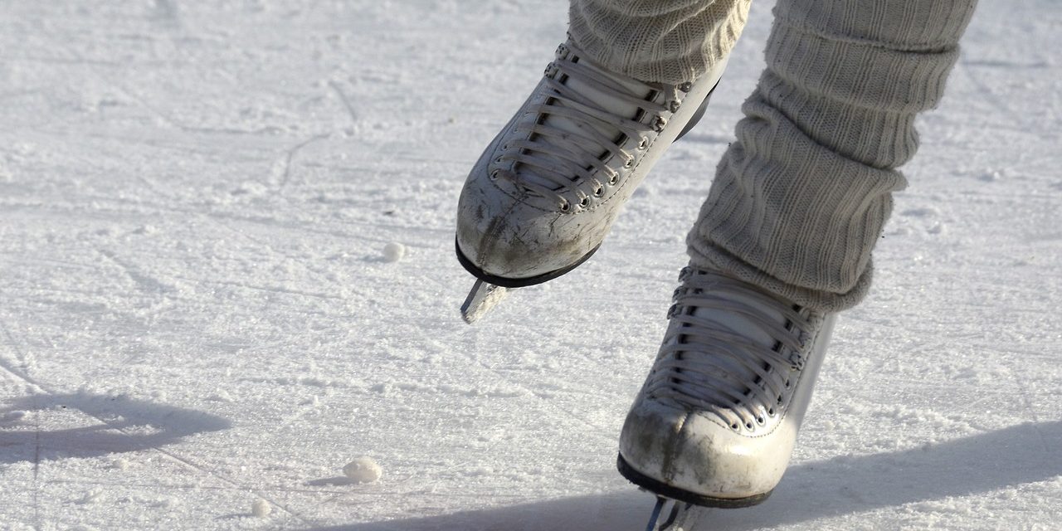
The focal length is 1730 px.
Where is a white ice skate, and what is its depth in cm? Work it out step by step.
Location: (565, 171)
Edges: (463, 311), (723, 63)
Size in pixels = √((723 - 463)² + (311 - 63)²) = 359 px
Actual size ≈ 22.9 cm
Depth = focal length × actual size / size in pixels = 1730 × 22.9 / 359 = 110.4 cm
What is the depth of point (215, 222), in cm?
146.3
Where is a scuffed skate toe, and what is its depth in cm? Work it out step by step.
Location: (696, 457)
Edges: (621, 436), (777, 480)
Size in pixels = √((777 - 621)² + (480 - 436)²) = 162 px
Actual size ≈ 9.1 cm
Depth = focal length × actual size / size in pixels = 1730 × 9.1 / 162 = 97.2 cm
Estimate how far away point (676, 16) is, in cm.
106.3
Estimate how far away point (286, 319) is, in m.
1.28
